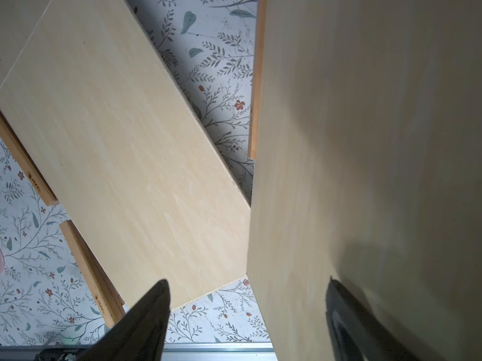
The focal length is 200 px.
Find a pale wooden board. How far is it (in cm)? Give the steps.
Pixel: (107, 128)
Opposite edges: (41, 20), (208, 291)
Size in the image = sqrt((208 - 41)^2 + (291 - 20)^2) = 318 px
Physical size: about 43.9 cm
Distance from the camera = focal length * physical size / size in the image = 200 * 43.9 / 318 = 27.6 cm
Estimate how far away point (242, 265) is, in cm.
28.0
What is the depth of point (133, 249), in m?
0.324
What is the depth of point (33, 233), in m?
0.434
